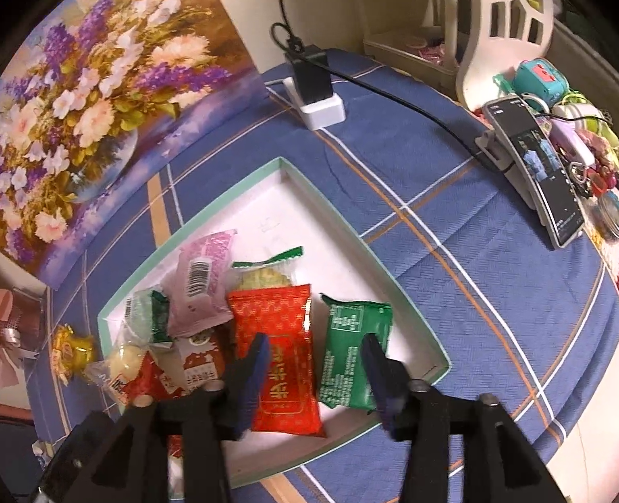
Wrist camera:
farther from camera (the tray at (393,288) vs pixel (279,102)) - pixel (279,102)
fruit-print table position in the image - not in this picture
